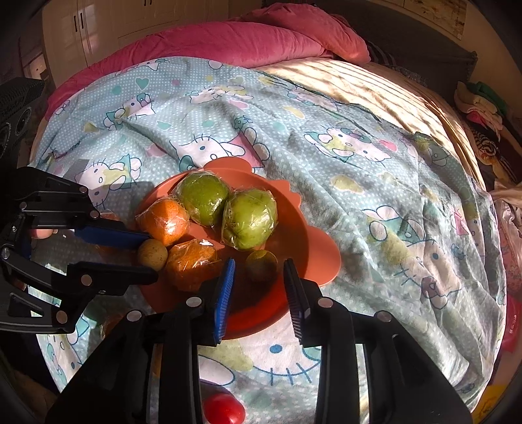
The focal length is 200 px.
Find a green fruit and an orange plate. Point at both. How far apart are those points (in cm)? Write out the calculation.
Green fruit: pixel (251, 211), depth: about 13.9 cm
Orange plate: pixel (256, 307), depth: about 12.4 cm
Offset across the image: about 6.4 cm
Depth offset = 13.9 - 12.4 = 1.5 cm
Straight-line distance = sqrt(offset across the image^2 + depth offset^2) = sqrt(6.4^2 + 1.5^2) = 6.6 cm
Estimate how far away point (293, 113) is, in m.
0.270
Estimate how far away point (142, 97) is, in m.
0.277
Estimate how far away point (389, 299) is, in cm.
10.3
